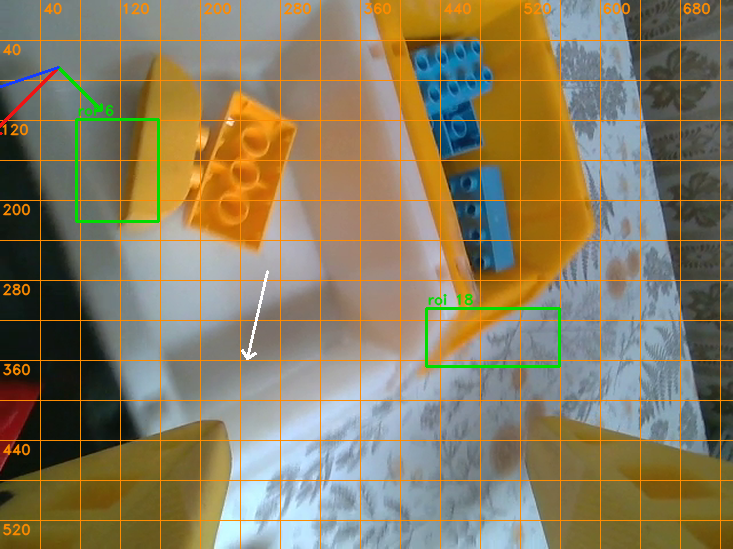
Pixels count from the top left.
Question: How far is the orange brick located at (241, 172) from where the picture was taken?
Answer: 7.5 inches

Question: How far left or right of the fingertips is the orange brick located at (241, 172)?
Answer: 2.3 inches to the left

